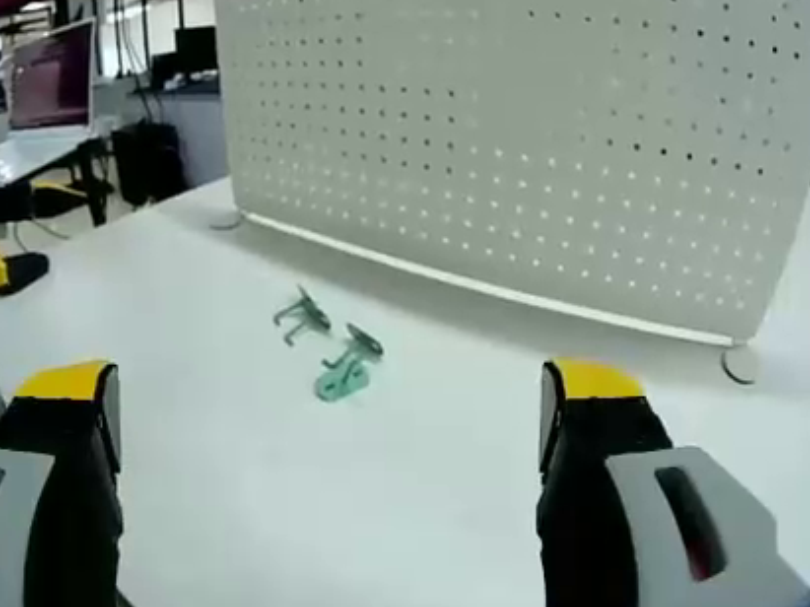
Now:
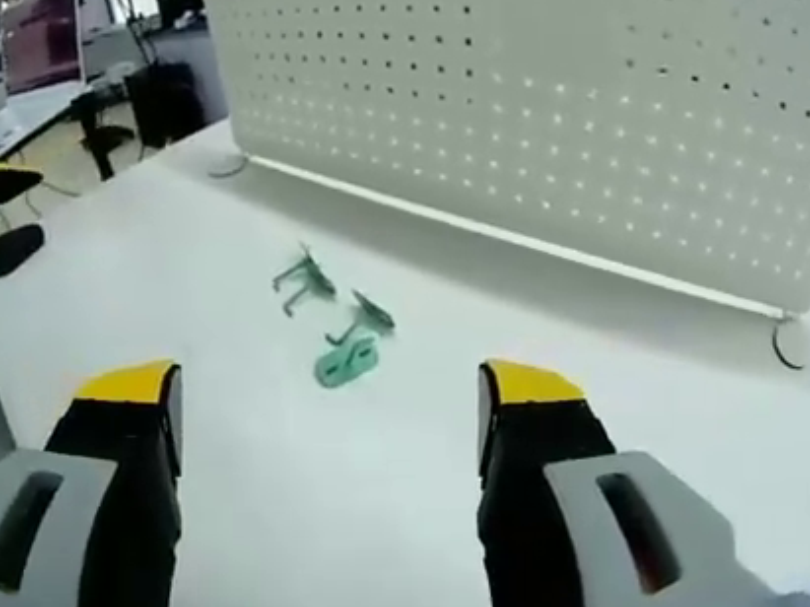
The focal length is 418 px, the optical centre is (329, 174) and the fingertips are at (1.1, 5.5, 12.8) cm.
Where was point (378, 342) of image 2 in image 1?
[368, 366]
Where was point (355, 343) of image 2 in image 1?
[349, 366]
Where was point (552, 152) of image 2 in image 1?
[518, 212]
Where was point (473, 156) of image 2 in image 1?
[451, 217]
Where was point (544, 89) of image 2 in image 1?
[512, 159]
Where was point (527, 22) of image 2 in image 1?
[500, 105]
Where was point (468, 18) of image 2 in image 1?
[452, 100]
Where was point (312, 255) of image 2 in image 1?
[310, 295]
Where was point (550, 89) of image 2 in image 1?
[517, 159]
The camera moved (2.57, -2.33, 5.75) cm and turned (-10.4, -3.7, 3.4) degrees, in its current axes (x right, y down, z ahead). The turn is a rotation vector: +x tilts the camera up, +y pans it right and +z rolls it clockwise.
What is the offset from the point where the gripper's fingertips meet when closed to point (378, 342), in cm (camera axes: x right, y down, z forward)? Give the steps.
Same point in image 1: (368, 366)
Lens distortion: too large to triangulate
Estimated depth ≈ 28.4 cm
Right of the camera ≈ 3.5 cm
Down from the camera ≈ 12.2 cm
From the fingertips = (right, down, depth) - fingertips = (3.5, 12.2, 28.4) - (1.1, 5.5, 12.8) = (2.4, 6.7, 15.6) cm
Between the fingers? no
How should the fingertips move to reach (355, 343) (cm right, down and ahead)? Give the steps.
Same point in image 1: (349, 366)
Lens distortion: too large to triangulate
Estimated depth ≈ 27.6 cm
Right of the camera ≈ 1.9 cm
Down from the camera ≈ 11.9 cm
From the fingertips = (right, down, depth) - fingertips = (1.9, 11.9, 27.6) - (1.1, 5.5, 12.8) = (0.8, 6.4, 14.8) cm
Between the fingers? no
